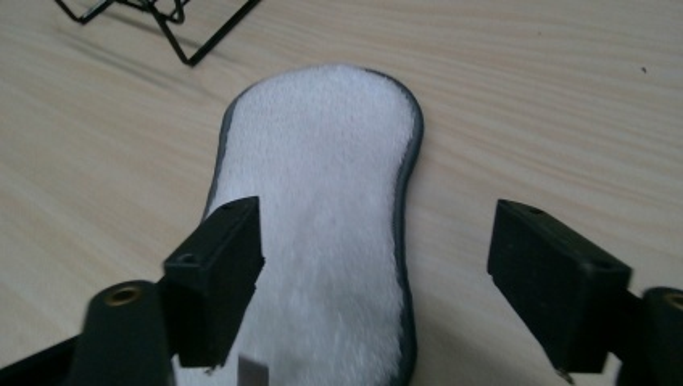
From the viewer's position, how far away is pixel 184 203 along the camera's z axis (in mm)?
169

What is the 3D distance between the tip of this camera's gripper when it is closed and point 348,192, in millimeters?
51

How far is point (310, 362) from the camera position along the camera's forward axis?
0.13 m

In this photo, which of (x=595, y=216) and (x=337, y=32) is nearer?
(x=595, y=216)

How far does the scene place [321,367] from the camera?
0.412 ft

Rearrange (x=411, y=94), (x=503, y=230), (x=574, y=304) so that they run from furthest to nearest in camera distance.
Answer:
(x=411, y=94) > (x=503, y=230) > (x=574, y=304)

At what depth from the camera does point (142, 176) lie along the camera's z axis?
17.9cm

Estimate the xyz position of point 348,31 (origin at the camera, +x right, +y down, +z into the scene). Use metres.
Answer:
(0.005, -0.100, 0.216)

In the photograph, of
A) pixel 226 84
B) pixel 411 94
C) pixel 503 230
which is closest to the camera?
pixel 503 230

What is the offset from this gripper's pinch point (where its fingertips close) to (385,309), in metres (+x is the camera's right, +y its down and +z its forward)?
(0.009, 0.039, 0.024)

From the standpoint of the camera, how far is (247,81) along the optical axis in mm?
204

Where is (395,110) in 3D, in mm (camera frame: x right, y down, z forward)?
(28, -42, 177)

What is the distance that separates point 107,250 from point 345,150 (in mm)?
121

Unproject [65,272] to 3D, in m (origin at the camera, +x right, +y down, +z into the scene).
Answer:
(-0.125, 0.036, 0.157)

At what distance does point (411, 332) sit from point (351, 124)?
10.1 cm

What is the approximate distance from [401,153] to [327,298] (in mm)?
75

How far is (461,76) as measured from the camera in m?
0.19

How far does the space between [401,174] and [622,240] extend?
0.305 feet

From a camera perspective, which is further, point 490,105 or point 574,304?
point 490,105

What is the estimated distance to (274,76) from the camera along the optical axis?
0.20 meters

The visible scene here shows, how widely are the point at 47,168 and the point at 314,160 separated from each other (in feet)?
0.48

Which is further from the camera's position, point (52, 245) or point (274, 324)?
point (52, 245)

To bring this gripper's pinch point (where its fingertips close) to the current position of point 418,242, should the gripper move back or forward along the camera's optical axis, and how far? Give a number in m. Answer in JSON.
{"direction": "forward", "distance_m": 0.036}

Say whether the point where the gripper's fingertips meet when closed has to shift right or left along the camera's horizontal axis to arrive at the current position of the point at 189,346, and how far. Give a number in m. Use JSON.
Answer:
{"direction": "left", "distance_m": 0.039}

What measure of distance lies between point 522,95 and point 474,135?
0.122 ft

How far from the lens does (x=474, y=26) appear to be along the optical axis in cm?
20.8

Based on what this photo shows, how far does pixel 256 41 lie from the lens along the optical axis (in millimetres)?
220
